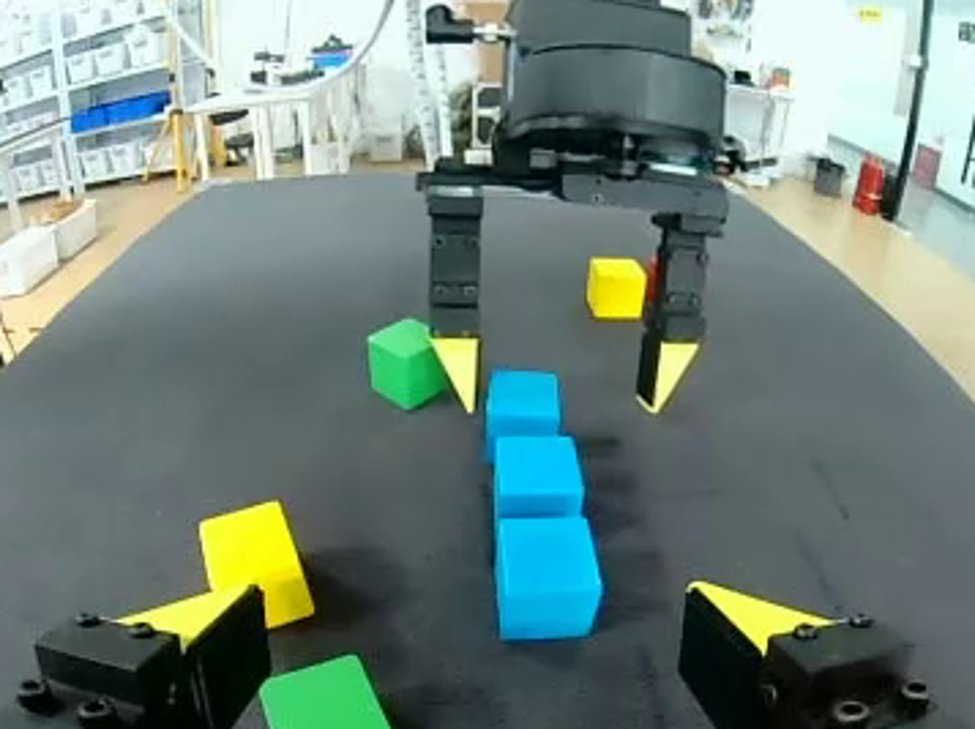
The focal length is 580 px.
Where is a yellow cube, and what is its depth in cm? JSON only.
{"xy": [249, 552], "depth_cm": 16.5}
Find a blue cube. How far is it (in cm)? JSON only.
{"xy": [547, 566], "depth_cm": 17.1}
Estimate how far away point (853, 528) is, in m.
0.219
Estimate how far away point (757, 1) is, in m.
3.522
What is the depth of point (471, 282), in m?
0.237
